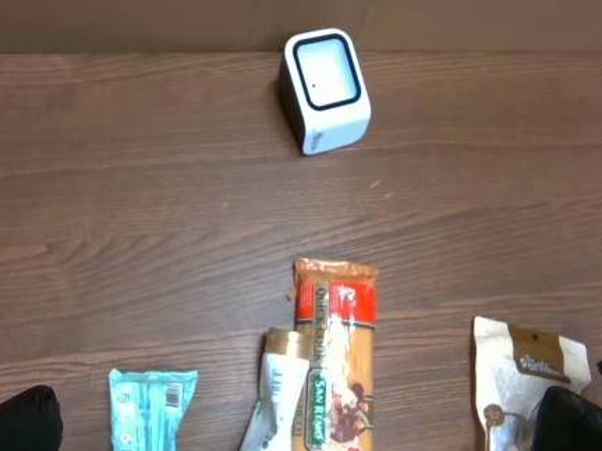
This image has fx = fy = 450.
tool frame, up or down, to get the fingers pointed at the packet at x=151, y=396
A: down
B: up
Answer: A
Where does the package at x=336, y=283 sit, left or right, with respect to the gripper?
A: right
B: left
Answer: A
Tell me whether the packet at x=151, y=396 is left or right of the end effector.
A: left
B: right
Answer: A
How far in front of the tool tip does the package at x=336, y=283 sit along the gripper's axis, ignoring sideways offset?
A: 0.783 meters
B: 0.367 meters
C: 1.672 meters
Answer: B
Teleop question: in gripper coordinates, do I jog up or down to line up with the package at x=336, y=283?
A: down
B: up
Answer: A
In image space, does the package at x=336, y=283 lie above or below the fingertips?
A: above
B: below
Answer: A
